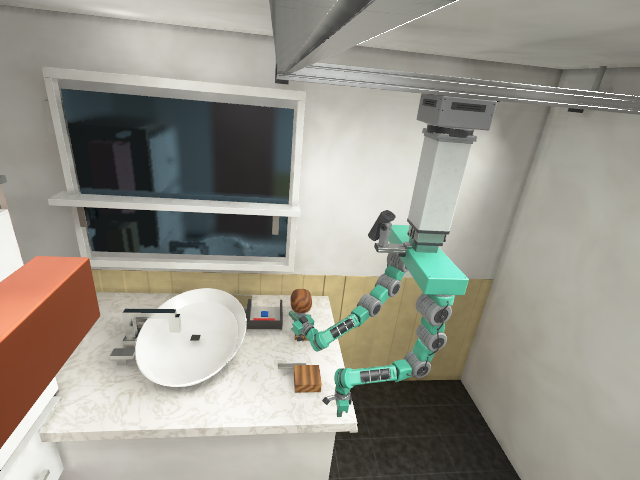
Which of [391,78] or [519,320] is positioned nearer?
[391,78]

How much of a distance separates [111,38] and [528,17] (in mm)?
2009

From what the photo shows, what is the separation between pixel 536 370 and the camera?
2366 millimetres

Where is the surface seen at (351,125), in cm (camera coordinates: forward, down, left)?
(224.2, -72.8, -20.0)

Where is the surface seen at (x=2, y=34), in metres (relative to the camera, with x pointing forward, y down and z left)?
(1.859, -1.083, 1.673)

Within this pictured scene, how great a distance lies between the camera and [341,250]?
2.604m

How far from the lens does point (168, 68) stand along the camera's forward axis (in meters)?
2.004

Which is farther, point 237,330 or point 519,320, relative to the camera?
point 519,320

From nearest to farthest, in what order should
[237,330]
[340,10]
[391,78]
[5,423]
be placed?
[340,10] → [5,423] → [391,78] → [237,330]

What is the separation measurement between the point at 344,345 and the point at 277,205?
1399 mm

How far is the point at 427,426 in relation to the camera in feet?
9.179

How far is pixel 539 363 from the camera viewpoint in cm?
234.2

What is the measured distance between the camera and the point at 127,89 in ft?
6.646

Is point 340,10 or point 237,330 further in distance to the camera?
point 237,330

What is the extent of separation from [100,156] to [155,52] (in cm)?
67.4

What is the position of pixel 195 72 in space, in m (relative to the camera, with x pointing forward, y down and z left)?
(2.027, -0.962, 0.715)

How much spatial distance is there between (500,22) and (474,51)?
2.690 ft

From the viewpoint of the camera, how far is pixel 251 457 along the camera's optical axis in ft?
6.096

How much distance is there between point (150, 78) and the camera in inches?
75.05

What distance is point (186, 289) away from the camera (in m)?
2.593

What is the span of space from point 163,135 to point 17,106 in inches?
32.31

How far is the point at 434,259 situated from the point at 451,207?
243 mm

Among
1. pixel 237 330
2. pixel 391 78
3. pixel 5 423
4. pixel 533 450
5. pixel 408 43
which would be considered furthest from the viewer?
pixel 533 450
